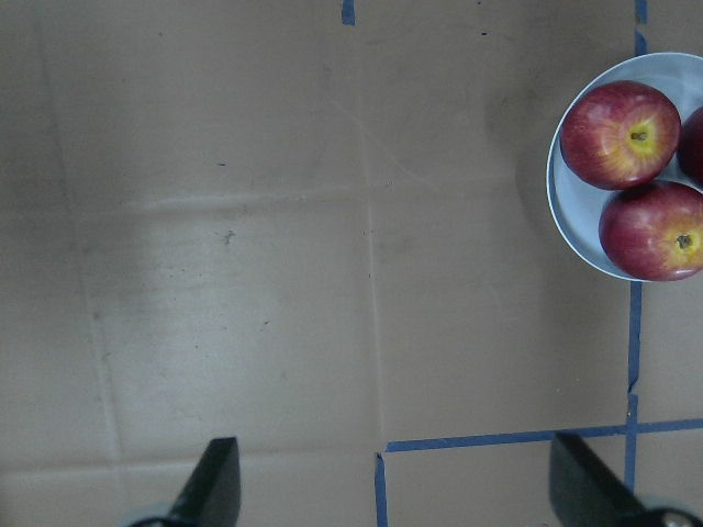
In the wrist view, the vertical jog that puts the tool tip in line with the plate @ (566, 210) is 7.5 centimetres up.
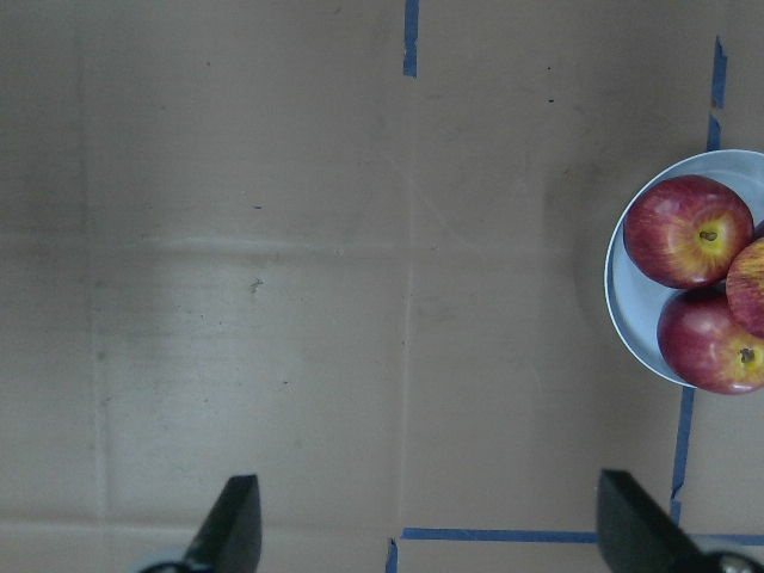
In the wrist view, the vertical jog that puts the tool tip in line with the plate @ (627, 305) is 1.6 centimetres up.
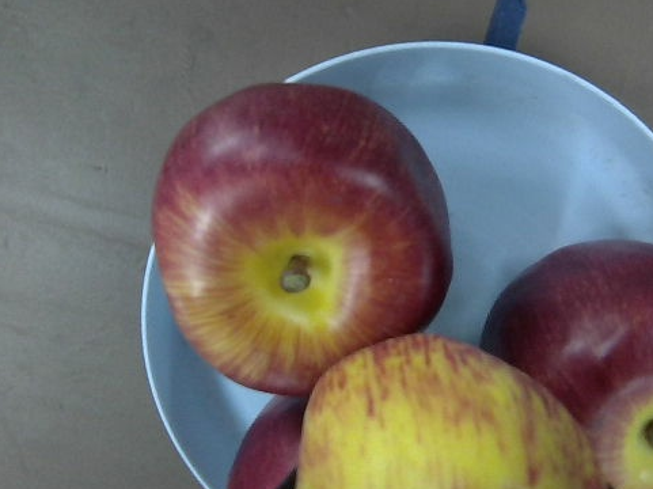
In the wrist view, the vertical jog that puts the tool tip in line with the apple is 2.9 centimetres up.
